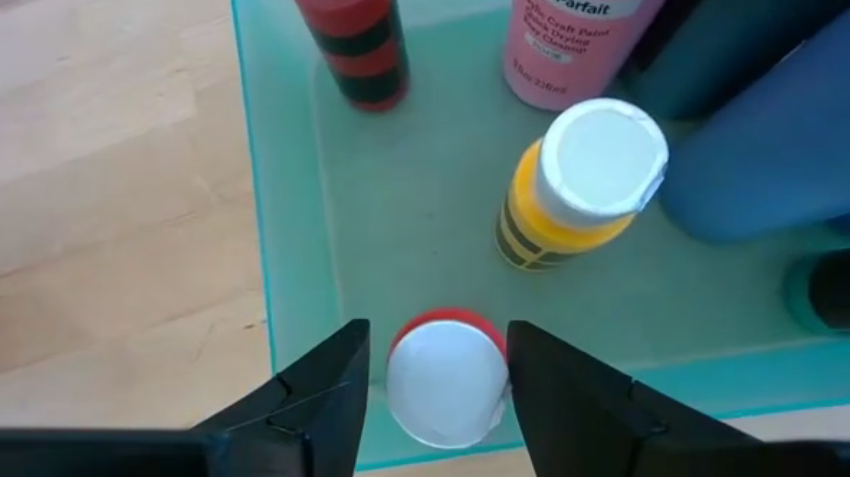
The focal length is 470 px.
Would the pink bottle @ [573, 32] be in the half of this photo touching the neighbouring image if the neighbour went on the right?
yes

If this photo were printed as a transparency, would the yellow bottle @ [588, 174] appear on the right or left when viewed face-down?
left

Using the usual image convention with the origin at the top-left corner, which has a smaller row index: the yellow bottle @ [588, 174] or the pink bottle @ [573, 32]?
the pink bottle

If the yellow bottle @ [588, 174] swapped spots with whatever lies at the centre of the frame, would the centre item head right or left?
right

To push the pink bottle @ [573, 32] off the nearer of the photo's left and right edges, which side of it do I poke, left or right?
left

